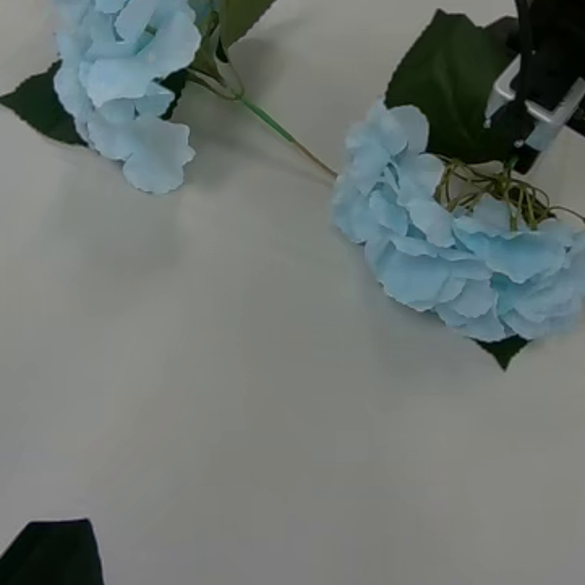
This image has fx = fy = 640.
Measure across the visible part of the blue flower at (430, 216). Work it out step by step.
True span: about 16.3 cm
Edge pixels: (344, 171), (584, 299)
Apparent span = sqrt((584 - 344)^2 + (299 - 171)^2) = 272 px
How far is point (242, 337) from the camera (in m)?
0.342
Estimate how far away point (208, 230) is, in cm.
36.7
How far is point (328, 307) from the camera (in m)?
0.368
